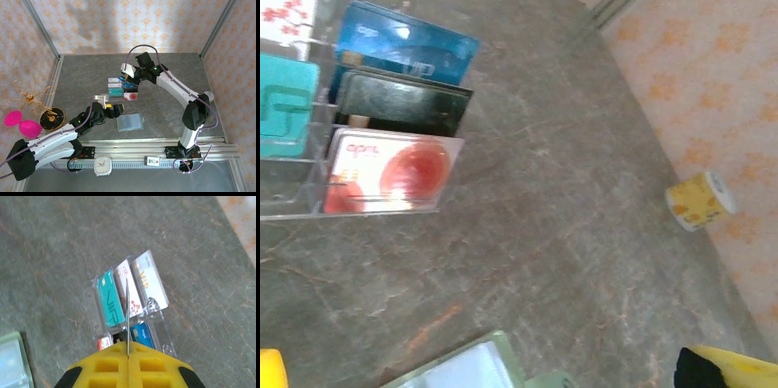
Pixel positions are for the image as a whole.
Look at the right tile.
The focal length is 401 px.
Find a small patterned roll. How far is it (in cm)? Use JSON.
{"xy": [699, 199], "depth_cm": 55.7}
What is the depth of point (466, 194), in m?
0.337
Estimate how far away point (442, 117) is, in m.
0.266
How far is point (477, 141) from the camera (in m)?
0.377
